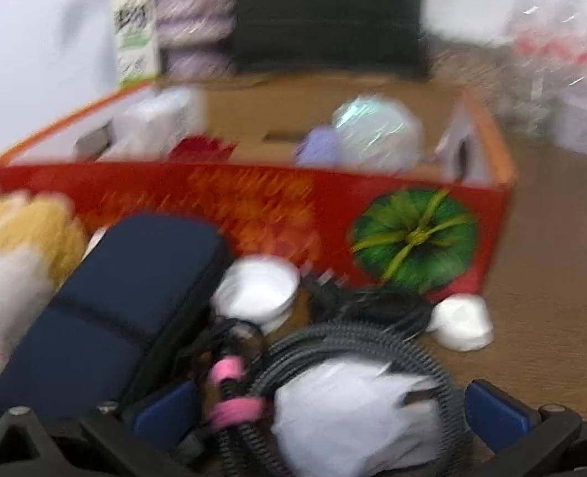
Give me the range from the camera to the small white cap located at (461, 322). (in centimeters) Roughly is fine.
Answer:
About 18 cm
How far does the camera sit from the white lid located at (257, 289) in centimeters? Roughly is fine.
Answer:
About 19 cm
Could you estimate how far the navy case located at (110, 311) is from the camera in centimeters? Roughly is fine.
Answer:
About 15 cm
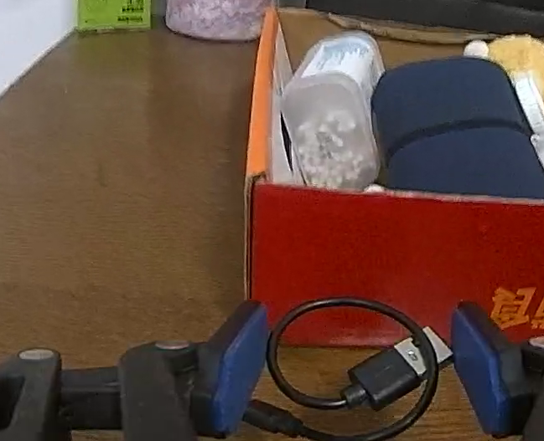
Give me the range from the camera to the spot at (414, 254). (in centimeters) Roughly is fine.
Answer:
About 20 cm
How far does the camera sit from the spot at (235, 257) in centimeters? Roughly is fine.
Answer:
About 28 cm
Could you estimate how far the spot at (437, 223) is from the camera in centimeters? Roughly is fine.
Answer:
About 20 cm
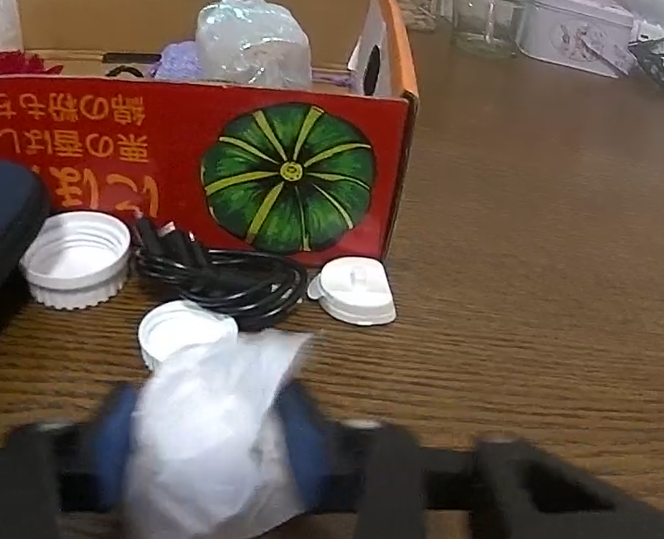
Give me the range from the camera to the spot at (283, 527). (in centimeters) Roughly is fine.
Answer:
About 14 cm
How far does the camera sit from the red box located at (76, 144) in centimeters? Roughly is fine.
Answer:
About 20 cm
Could you estimate how far the crumpled white tissue located at (208, 441) is from the camera in centimeters? Roughly is fine.
Answer:
About 11 cm
